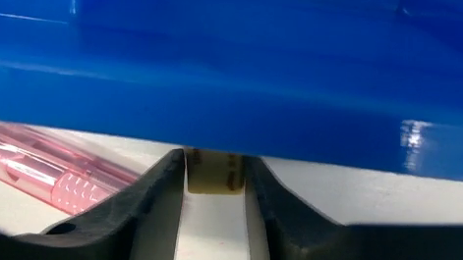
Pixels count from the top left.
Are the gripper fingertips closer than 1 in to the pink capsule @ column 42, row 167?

no

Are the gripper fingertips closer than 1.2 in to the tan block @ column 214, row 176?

yes

